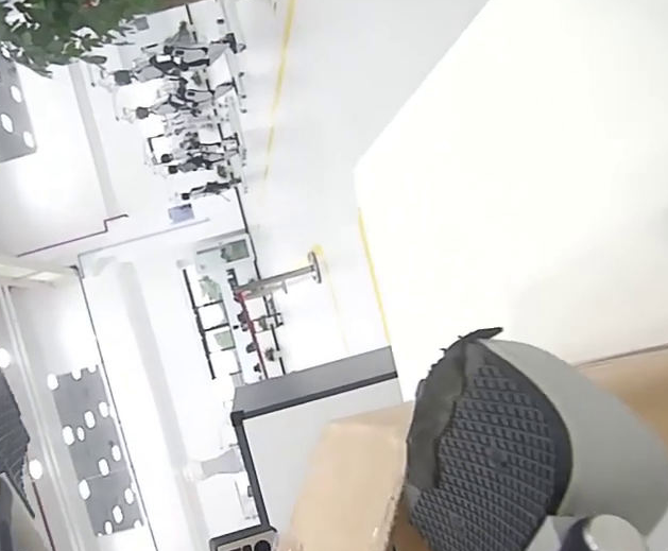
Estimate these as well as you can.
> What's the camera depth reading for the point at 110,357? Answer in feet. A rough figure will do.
18
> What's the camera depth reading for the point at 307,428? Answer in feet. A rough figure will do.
3
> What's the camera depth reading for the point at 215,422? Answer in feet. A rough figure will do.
18
